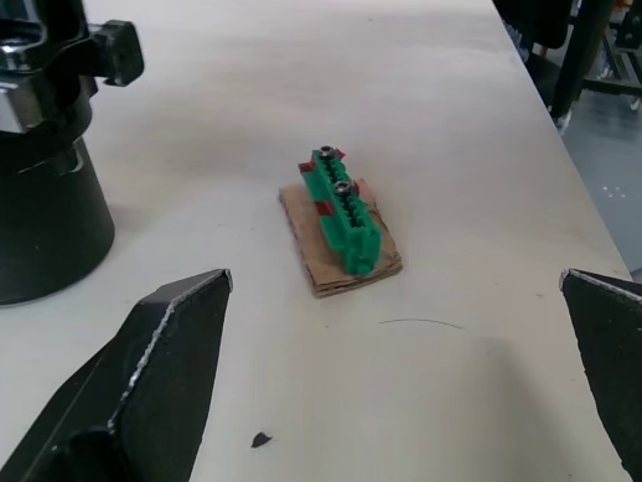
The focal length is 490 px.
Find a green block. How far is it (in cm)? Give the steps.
Position in the image: (352, 234)
Edge pixels: (321, 222), (362, 201)
Apparent size = sqrt((362 - 321)^2 + (222 - 201)^2) = 46 px
True size: about 1.3 cm
Distance = focal length * true size / apparent size = 490 * 1.3 / 46 = 13.8 cm
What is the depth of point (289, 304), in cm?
13.3
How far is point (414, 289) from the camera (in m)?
0.138
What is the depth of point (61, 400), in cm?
6.3
